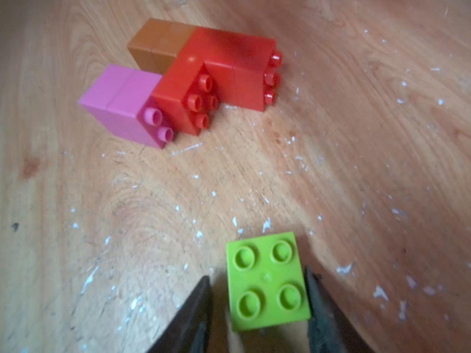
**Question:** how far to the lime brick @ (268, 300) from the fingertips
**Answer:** 0.5 inches

